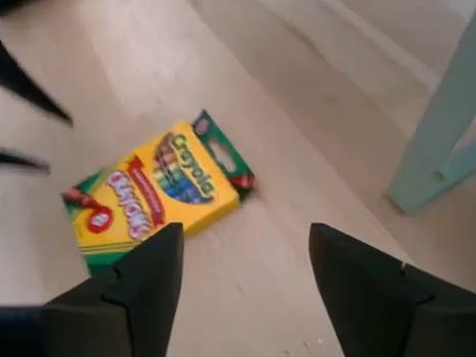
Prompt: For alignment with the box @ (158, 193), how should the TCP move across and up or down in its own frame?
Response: left: 0.048 m, down: 0.022 m

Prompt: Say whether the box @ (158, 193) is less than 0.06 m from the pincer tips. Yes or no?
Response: no

